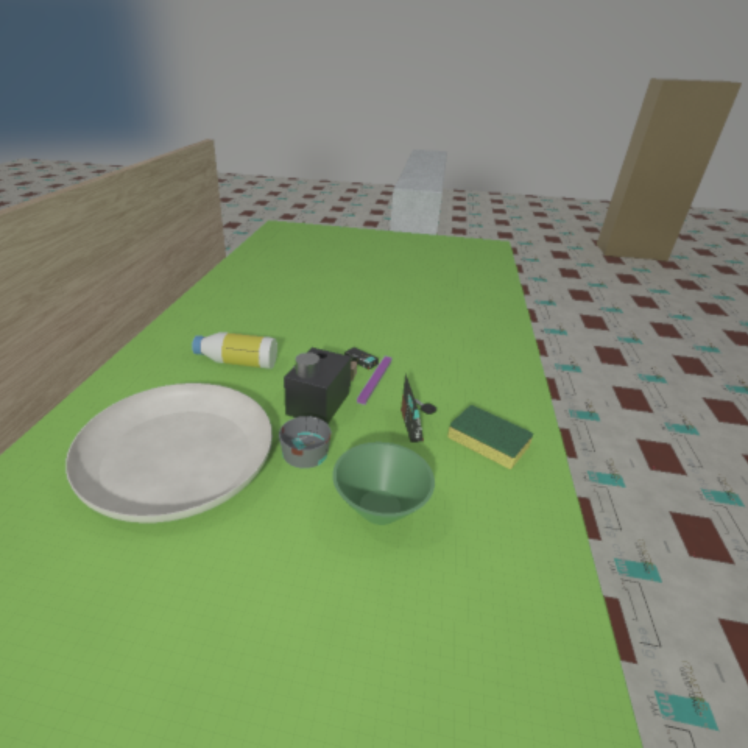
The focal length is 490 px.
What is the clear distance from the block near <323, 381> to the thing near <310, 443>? 24mm.
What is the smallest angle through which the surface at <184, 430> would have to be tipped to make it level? 0°.
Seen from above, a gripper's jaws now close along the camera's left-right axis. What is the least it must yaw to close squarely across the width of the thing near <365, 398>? 17°.
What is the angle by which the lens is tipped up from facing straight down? 57°.
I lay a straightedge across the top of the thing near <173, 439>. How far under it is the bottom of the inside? 28mm.
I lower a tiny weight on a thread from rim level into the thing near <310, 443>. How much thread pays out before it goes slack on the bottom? 27mm.
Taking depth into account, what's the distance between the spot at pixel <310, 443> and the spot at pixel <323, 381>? 83mm.
